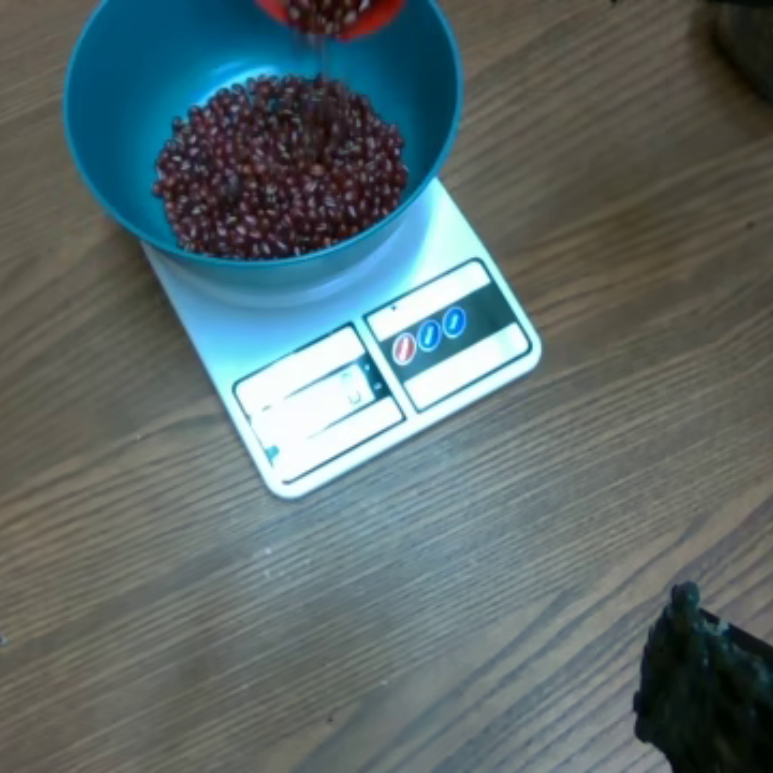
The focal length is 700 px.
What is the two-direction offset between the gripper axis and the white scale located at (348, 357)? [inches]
Right: 0.5 in, down: 2.6 in
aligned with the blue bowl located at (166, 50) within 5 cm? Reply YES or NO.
NO
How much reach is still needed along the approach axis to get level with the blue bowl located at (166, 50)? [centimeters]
30.5 cm
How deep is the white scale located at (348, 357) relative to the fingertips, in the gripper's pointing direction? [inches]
9.6 in
